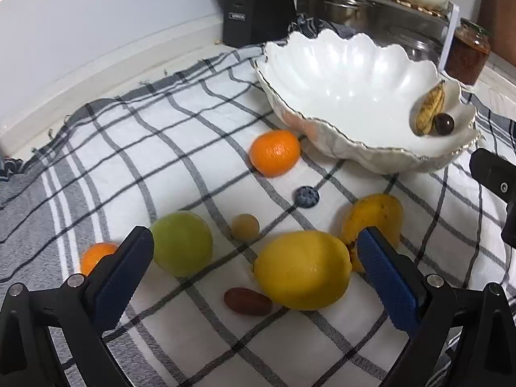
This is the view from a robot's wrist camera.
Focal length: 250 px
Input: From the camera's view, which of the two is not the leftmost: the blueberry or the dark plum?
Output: the dark plum
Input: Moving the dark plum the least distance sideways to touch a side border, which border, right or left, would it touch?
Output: right
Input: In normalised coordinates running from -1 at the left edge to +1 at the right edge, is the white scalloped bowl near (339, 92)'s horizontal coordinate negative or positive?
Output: positive
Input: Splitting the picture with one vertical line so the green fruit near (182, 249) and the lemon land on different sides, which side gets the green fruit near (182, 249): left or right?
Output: left
